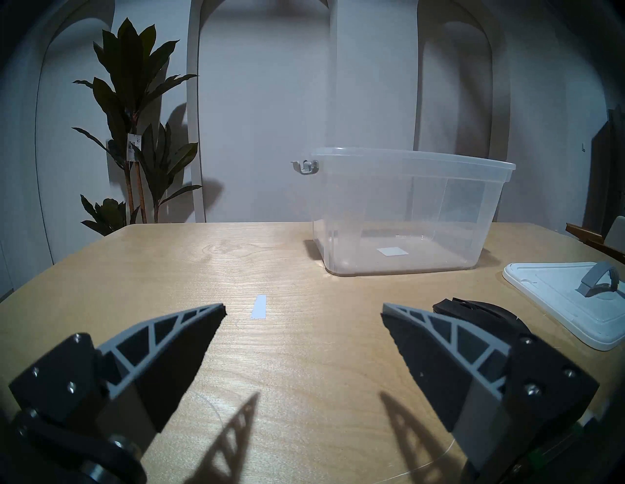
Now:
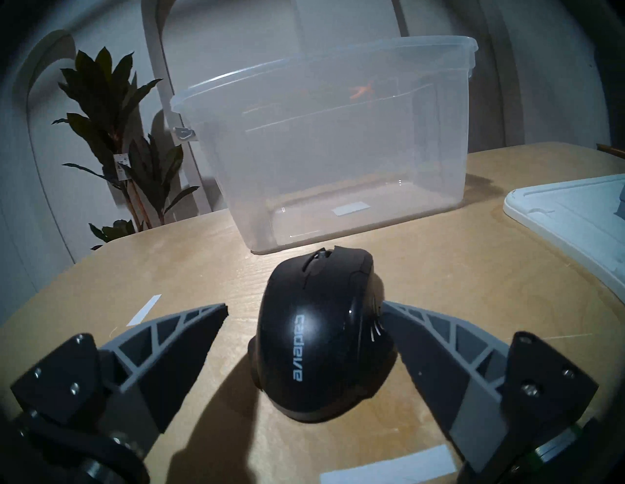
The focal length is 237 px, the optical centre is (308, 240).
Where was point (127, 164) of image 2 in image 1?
[138, 146]
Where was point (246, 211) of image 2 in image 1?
[340, 242]
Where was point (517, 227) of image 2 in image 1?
[512, 289]
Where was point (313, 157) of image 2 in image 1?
[399, 217]
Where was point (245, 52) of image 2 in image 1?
[276, 74]
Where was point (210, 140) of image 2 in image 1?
[338, 187]
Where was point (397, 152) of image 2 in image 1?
[449, 226]
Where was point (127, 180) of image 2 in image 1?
[133, 162]
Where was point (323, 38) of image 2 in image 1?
[350, 83]
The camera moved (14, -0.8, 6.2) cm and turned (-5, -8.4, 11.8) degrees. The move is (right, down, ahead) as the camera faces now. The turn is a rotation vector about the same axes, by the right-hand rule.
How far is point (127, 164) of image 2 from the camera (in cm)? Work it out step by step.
Match in image 1: (138, 146)
Lens distortion: too large to triangulate
Depth by eye: about 102.3 cm
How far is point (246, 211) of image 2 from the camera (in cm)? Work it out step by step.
Match in image 1: (340, 242)
Lens distortion: small
Without the rotation = (340, 242) rotated by (5, 8.4, -11.8) degrees = (374, 211)
Parallax in x = 374 - 246 = 128 px
Pixels from centre = 374 - 308 = 66 px
Depth = (focal length * move right - pixels from centre * move ahead) / parallax = (237 * 14 - 66 * 6.2) / 128 = (3318 - 409.2) / 128 = 2908.8 / 128 = 22.7 cm
